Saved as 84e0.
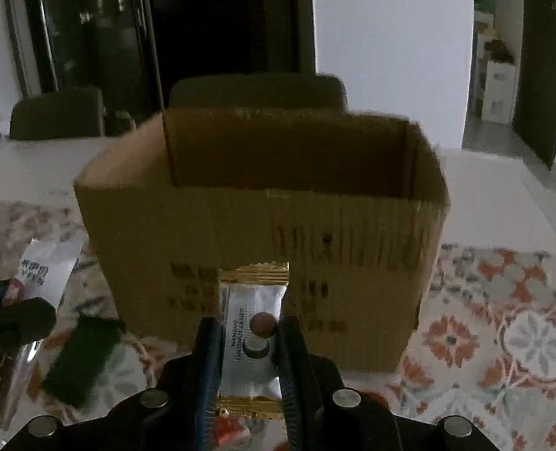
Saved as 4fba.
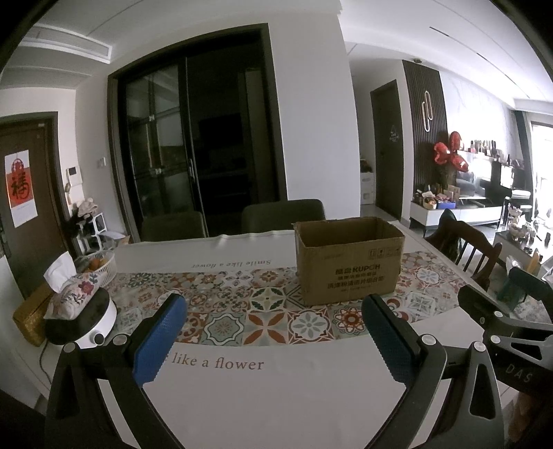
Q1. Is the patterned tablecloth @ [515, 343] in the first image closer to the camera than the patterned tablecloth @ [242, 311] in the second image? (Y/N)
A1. Y

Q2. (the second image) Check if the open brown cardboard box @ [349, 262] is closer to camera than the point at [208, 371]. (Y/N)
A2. N

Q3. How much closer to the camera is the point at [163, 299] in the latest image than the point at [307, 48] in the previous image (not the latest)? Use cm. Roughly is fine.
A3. 74

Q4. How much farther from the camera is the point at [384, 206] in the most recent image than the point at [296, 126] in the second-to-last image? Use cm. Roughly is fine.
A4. 293

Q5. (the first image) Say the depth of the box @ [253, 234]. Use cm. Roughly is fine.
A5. 20

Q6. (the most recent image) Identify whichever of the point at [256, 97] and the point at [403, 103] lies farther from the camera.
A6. point at [403, 103]

